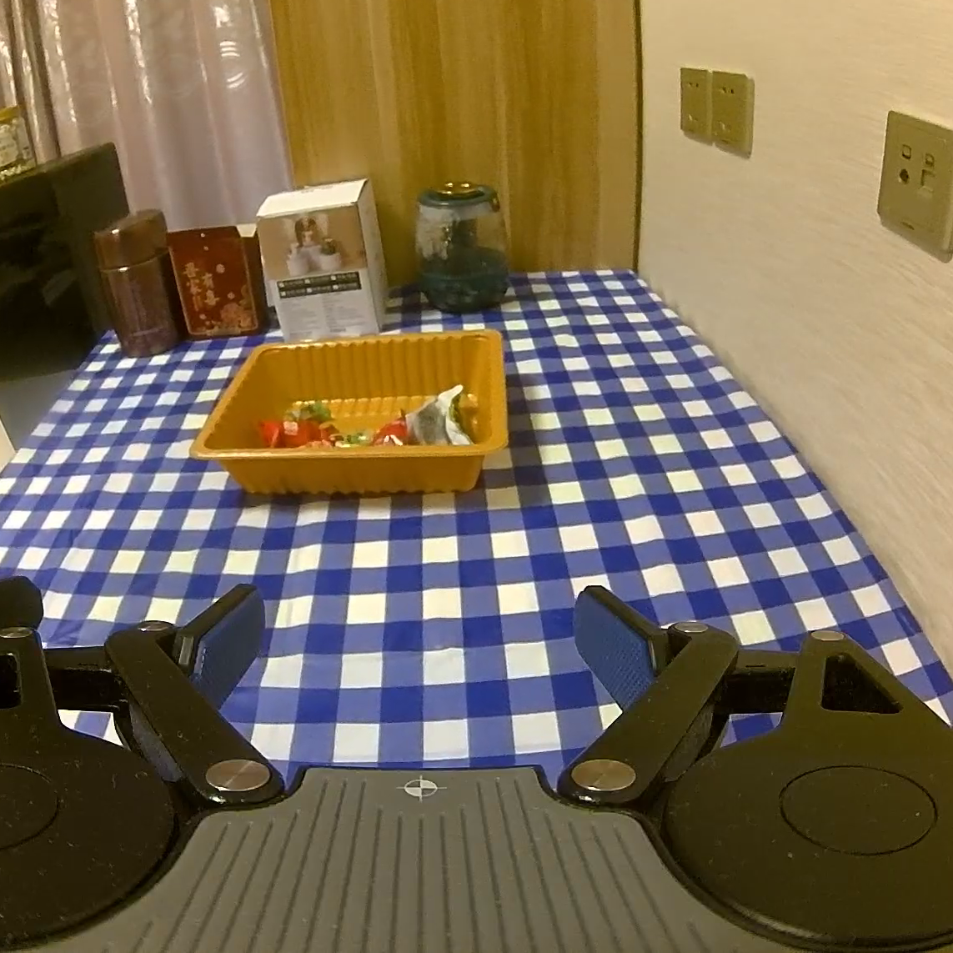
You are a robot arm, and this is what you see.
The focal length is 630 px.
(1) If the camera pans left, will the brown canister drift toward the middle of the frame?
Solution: Yes
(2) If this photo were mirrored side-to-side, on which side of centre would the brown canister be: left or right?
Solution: Right
